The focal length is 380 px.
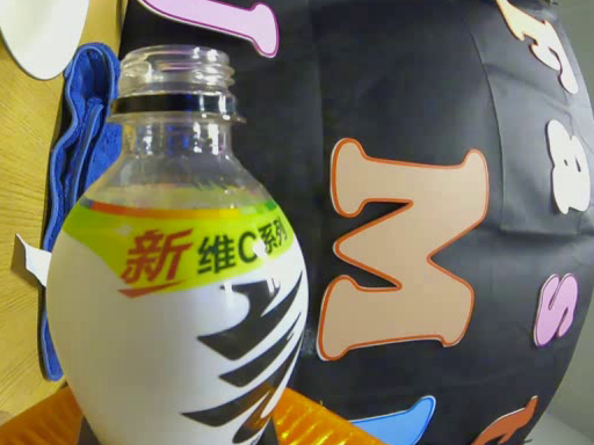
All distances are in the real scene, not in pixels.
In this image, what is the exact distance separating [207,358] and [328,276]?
0.525 metres

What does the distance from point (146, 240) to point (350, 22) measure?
0.683 metres

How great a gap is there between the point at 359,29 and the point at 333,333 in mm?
586

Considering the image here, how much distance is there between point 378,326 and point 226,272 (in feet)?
1.929

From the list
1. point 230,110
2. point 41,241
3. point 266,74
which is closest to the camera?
point 230,110

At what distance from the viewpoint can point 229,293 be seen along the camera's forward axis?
0.062 meters

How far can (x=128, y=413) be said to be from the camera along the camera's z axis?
0.063 metres

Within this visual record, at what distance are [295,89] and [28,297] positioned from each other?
0.489 m

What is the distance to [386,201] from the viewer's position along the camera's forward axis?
597 millimetres

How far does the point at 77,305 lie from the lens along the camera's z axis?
0.058 metres

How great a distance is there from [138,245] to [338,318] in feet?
1.827

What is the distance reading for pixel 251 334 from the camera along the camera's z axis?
65 millimetres

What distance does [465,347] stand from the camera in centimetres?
65.6

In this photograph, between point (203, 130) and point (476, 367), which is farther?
point (476, 367)

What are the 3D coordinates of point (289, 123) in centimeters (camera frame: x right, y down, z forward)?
(-0.6, -16.9, 55.2)

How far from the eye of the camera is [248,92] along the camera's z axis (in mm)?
535

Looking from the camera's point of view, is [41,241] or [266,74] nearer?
[41,241]

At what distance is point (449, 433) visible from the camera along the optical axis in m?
0.660

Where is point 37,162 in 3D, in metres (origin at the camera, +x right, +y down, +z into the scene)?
(-0.200, -0.054, 0.238)

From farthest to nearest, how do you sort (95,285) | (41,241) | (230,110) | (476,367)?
(476,367)
(41,241)
(230,110)
(95,285)

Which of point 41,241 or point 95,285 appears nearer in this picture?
point 95,285

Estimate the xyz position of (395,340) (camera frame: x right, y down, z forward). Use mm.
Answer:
(180, 224, 609)

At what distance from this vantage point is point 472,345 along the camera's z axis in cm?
66.2
